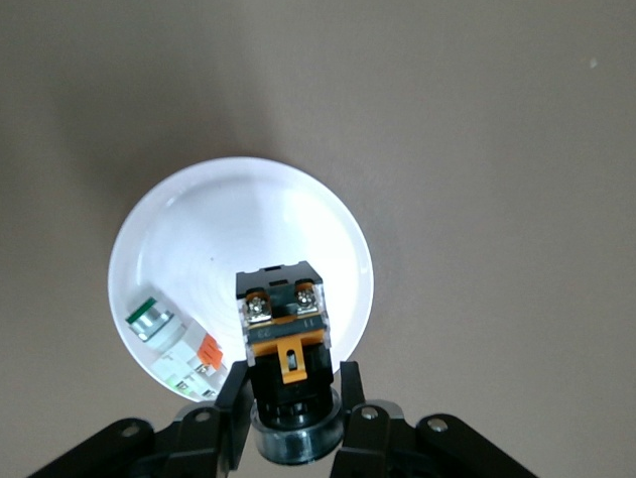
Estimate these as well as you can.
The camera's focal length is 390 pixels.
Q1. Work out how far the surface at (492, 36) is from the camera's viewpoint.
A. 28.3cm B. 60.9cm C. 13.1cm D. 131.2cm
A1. A

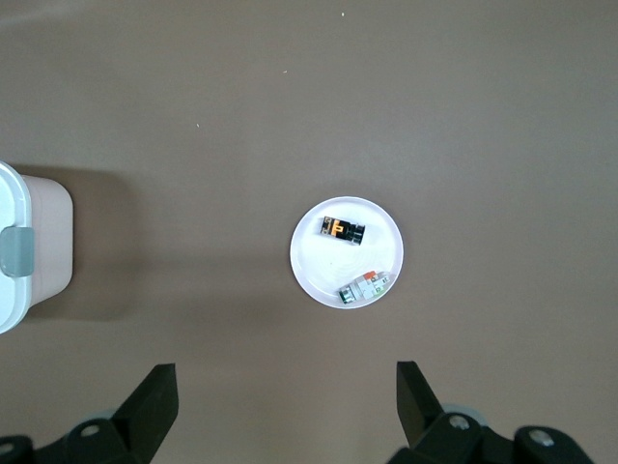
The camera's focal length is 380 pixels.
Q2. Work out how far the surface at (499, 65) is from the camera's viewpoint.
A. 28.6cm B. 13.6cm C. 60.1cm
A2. C

